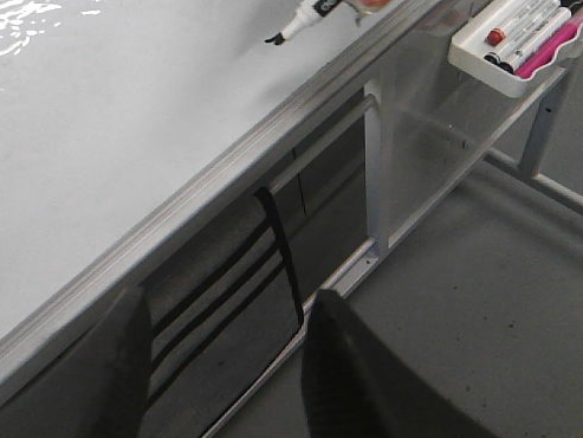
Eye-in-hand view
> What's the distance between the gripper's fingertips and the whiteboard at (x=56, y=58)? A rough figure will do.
Approximately 23 centimetres
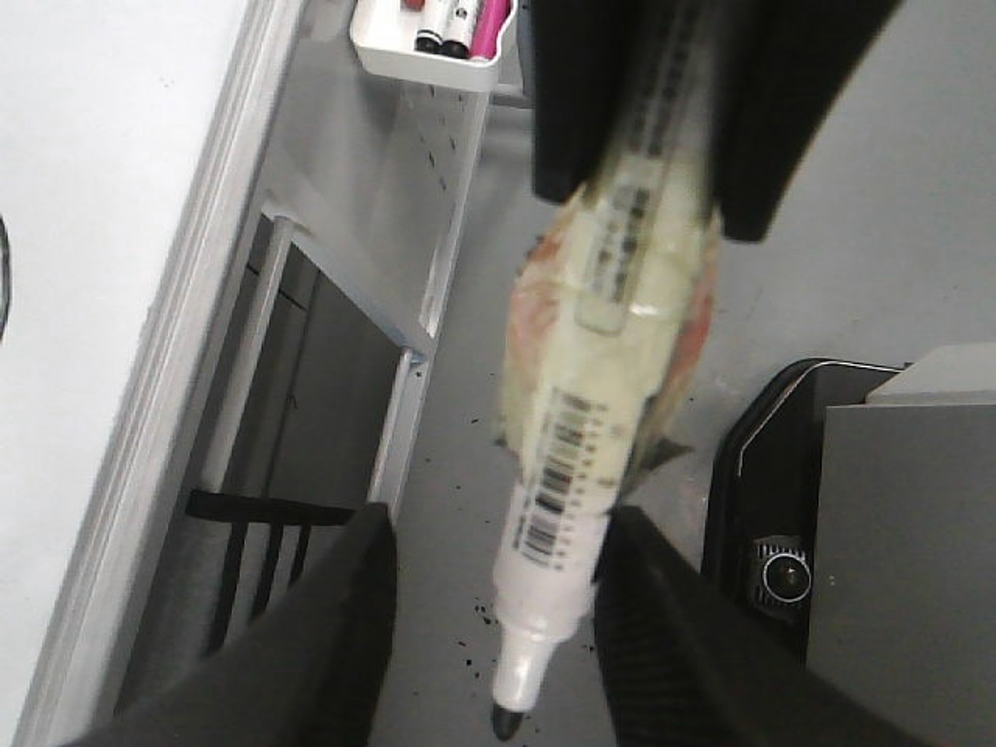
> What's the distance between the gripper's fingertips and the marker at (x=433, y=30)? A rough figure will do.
Approximately 38 centimetres
